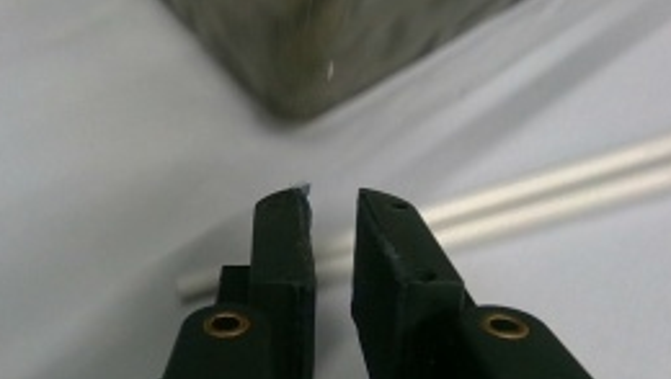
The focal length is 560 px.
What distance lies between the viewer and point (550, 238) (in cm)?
13.8

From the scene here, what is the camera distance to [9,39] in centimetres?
14.0

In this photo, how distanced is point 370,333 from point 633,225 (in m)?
0.09

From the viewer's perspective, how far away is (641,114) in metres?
0.16

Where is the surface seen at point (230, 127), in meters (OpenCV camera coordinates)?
(-0.026, -0.015, 0.138)

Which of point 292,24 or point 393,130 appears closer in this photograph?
point 292,24

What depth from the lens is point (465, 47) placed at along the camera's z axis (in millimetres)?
163

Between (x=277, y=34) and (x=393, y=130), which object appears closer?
(x=277, y=34)

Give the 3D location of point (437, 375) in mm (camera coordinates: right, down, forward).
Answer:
(13, 25, 76)

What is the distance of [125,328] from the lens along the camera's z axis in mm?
111

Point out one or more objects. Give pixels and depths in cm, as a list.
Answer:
- chopsticks [638,166]: 15.3 cm

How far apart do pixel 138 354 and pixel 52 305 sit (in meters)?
0.02

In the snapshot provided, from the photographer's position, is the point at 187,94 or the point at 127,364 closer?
the point at 127,364

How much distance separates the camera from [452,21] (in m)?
0.15

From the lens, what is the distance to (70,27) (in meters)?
0.14

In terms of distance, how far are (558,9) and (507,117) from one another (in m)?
0.05

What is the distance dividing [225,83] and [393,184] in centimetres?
5.0

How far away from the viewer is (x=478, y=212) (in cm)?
13.8
